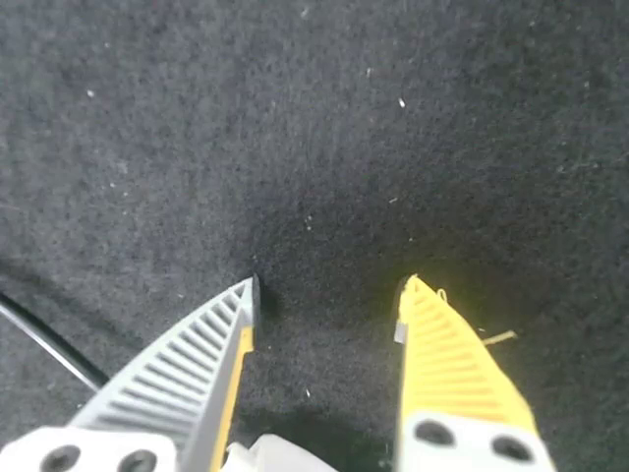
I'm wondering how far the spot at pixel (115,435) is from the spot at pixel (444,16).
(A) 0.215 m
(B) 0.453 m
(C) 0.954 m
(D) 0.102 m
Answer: (D) 0.102 m
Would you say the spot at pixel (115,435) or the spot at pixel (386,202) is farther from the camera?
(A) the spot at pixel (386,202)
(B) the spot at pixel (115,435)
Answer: (A) the spot at pixel (386,202)
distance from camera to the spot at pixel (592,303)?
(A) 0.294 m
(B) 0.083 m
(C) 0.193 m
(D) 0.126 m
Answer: (D) 0.126 m
